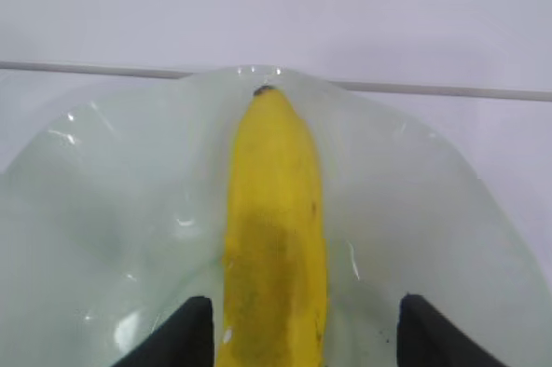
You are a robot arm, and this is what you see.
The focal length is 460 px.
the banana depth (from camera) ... 0.159 m
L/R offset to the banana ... 0.011 m to the left
